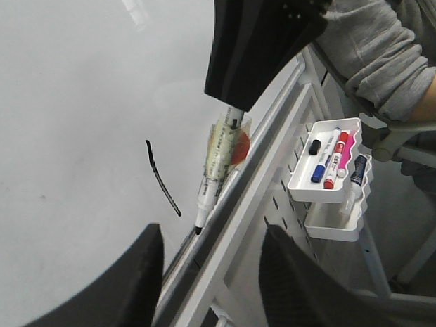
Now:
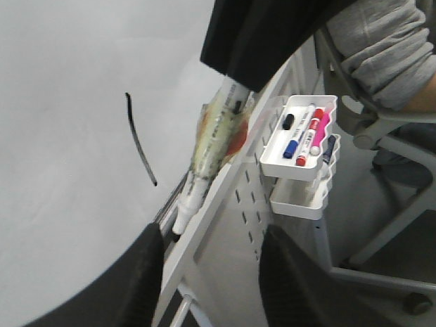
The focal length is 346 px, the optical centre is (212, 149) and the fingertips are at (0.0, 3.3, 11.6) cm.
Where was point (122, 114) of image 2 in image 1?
[144, 158]
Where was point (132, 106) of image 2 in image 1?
[152, 151]
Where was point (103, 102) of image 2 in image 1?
[127, 149]
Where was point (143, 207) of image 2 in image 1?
[170, 235]
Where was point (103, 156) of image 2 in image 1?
[130, 194]
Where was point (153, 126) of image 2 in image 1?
[173, 165]
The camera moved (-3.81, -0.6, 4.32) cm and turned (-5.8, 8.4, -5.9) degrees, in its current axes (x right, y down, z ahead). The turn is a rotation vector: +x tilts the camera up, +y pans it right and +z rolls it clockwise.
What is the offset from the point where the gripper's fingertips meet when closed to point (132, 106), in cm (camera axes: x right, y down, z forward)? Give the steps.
In image 1: (152, 151)
Lens distortion: small
Corrected for the turn = (152, 151) rotated by (5.8, -8.4, 5.9) degrees = (100, 106)
Shift in x = 100 - 132 = -32 px
Pixels from centre = 100 - 212 = -112 px
Depth = (focal length * move right - pixels from centre * move ahead) / shift = (346 * (-3.81) - (-112) * 4.32) / (-32) = (-1318.26 - (-483.84)) / (-32) = -834.42 / (-32) = 26.1 cm
Right of the camera = (x - centre x) * depth / focal length = (132 - 212) * 26.1 / 346 = -6.0 cm
Down from the camera = (y - centre y) * depth / focal length = (106 - 149) * 26.1 / 346 = -3.2 cm
From the fingertips = (right, down, depth) - fingertips = (-6.0, -3.2, 26.1) - (0.0, 3.3, 11.6) = (-6.0, -6.5, 14.5) cm
Is that point where the fingertips would close? no
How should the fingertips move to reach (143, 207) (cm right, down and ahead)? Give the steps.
In image 1: (170, 235)
Lens distortion: small
Corrected for the turn = (170, 235) rotated by (5.8, -8.4, 5.9) degrees = (112, 193)
Shift in x = 112 - 143 = -31 px
Pixels from centre = 112 - 212 = -100 px
Depth = (focal length * move right - pixels from centre * move ahead) / shift = (346 * (-3.81) - (-100) * 4.32) / (-31) = (-1318.26 - (-432)) / (-31) = -886.26 / (-31) = 28.6 cm
Right of the camera = (x - centre x) * depth / focal length = (143 - 212) * 28.6 / 346 = -5.7 cm
Down from the camera = (y - centre y) * depth / focal length = (207 - 149) * 28.6 / 346 = 4.8 cm
From the fingertips = (right, down, depth) - fingertips = (-5.7, 4.8, 28.6) - (0.0, 3.3, 11.6) = (-5.7, 1.5, 17.0) cm
Is that point where the fingertips would close? no
